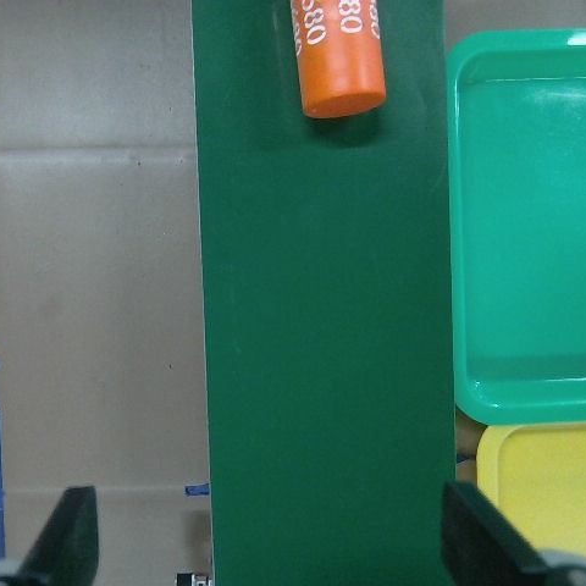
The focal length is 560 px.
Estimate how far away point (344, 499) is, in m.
0.339
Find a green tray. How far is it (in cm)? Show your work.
Position in the image: (530, 92)
Edge pixels: (530, 31), (530, 421)
Apparent size = 421 − 31 = 390 px
True size ≈ 26.0 cm
Distance from the camera = focal length × true size ÷ apparent size = 560 × 26.0 ÷ 390 = 37.3 cm
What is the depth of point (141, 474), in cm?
41.1
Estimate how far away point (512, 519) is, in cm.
41.3
